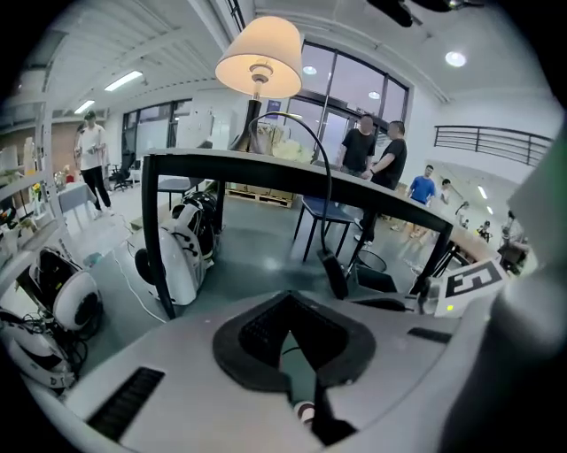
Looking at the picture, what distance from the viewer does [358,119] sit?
2.875m

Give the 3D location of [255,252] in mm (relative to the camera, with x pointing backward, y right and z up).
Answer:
(-1093, -253, -237)

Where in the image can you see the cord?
[329, 193]

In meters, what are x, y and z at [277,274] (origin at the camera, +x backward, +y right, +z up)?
(-0.931, -0.058, -0.364)

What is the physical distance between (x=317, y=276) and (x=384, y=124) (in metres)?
4.731

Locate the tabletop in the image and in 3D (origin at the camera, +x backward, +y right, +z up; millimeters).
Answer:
(291, 176), at (-263, 13, 98)

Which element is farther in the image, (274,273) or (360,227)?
(360,227)

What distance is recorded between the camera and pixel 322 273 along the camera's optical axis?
3.354ft

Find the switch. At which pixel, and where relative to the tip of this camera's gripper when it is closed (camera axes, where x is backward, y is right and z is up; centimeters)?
[335, 274], offset (-1.7, 4.2, 0.2)

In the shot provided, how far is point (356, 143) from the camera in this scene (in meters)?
1.652

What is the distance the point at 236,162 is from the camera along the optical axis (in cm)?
24.9

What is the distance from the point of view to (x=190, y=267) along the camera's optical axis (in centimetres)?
56.0

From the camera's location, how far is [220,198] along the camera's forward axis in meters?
0.818

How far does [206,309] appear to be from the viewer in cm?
58.3

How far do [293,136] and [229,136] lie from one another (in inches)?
61.34

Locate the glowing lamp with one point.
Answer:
(260, 57)

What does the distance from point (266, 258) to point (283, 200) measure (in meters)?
1.357

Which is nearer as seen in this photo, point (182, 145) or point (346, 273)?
point (346, 273)

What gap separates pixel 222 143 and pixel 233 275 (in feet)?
9.742

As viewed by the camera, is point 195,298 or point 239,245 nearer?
point 195,298

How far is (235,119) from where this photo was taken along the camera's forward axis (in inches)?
98.18
